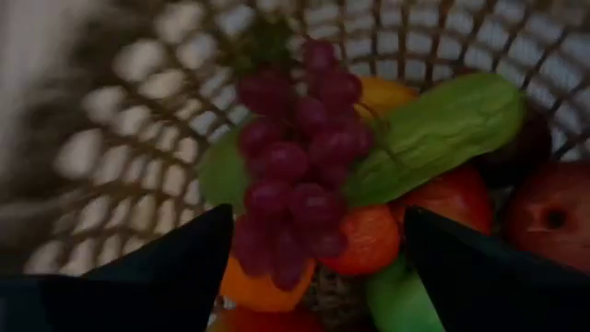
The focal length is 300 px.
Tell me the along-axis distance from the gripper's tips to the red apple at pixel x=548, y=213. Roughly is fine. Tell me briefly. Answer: Around 0.04 metres to go.
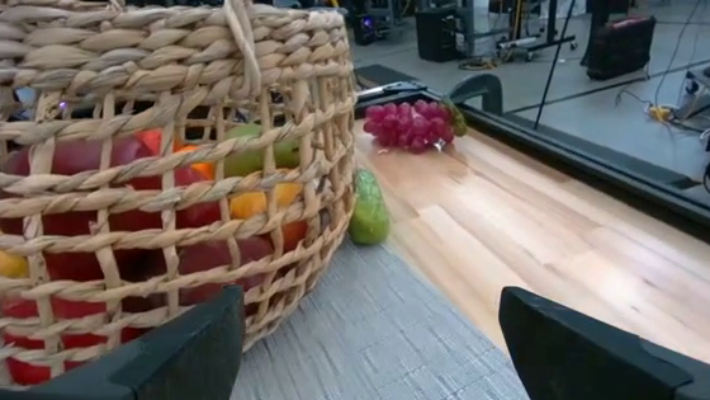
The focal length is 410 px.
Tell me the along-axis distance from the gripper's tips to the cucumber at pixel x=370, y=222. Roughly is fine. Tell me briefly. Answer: Around 0.22 metres to go.
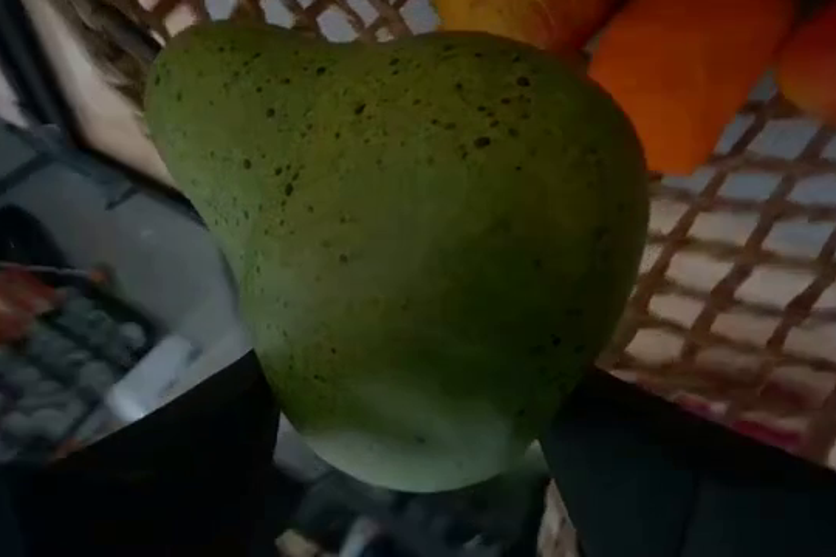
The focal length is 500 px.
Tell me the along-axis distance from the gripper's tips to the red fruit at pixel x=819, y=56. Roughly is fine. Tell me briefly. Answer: Around 0.08 metres to go.
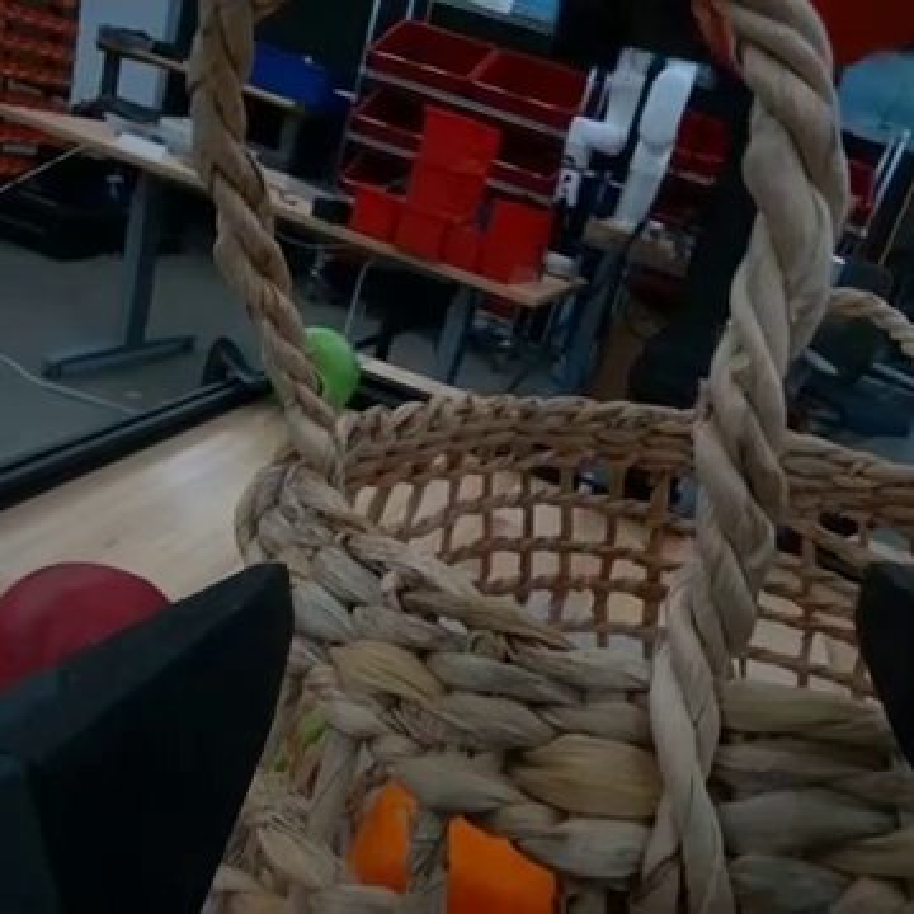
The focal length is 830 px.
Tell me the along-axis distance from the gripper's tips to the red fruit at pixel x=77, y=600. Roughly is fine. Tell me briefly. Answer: Around 0.19 metres to go.
